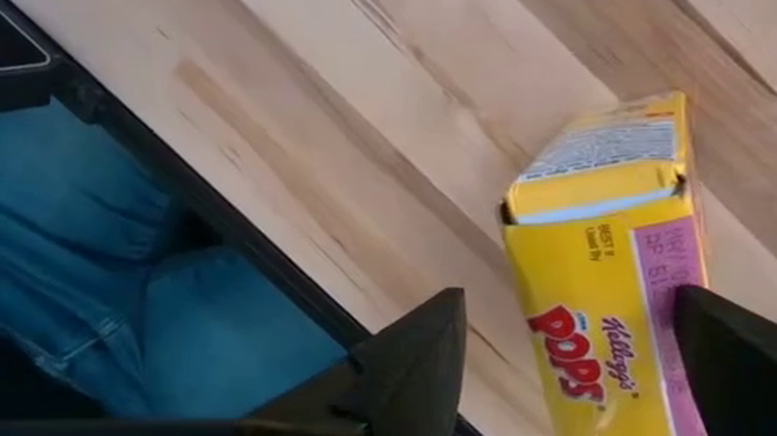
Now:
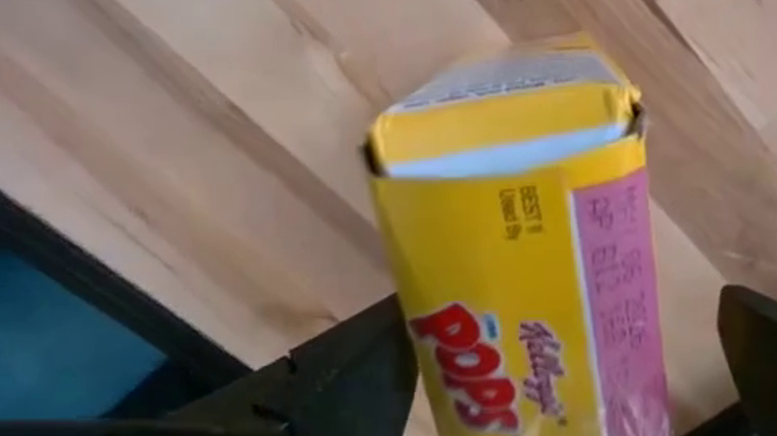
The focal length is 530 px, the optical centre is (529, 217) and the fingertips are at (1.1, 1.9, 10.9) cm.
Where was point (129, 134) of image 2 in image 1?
[333, 181]
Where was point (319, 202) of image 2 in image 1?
[463, 232]
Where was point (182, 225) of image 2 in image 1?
[366, 251]
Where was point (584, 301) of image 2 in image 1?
[644, 302]
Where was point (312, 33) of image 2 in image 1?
[460, 99]
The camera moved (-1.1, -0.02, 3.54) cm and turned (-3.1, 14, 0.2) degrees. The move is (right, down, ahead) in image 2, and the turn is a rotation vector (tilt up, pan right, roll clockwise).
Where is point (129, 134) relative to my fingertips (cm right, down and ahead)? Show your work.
Same point in image 1: (333, 181)
Lens distortion: small, but the parallax is too slight for a reliable depth
Depth by eye ~ 19.6 cm
Right of the camera ~ -15.0 cm
Down from the camera ~ -3.1 cm
From the fingertips = (right, down, depth) - fingertips = (-15.0, -3.1, 19.6) - (1.1, 1.9, 10.9) = (-16.1, -5.0, 8.7) cm
Between the fingers? no
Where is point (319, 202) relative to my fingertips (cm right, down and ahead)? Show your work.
Same point in image 1: (463, 232)
Lens distortion: small
Without the rotation = (463, 232) rotated by (3.1, -14, -0.2) degrees = (324, 204)
Parallax in x = 324 - 319 = 5 px, too small to triangulate
Depth by eye ~ 20.7 cm
Right of the camera = (x - centre x) * depth / focal length = (319 - 529) * 20.7 / 530 = -8.2 cm
Down from the camera = (y - centre y) * depth / focal length = (202 - 217) * 20.7 / 530 = -0.6 cm
From the fingertips = (right, down, depth) - fingertips = (-8.2, -0.6, 20.7) - (1.1, 1.9, 10.9) = (-9.3, -2.5, 9.8) cm
Between the fingers? no
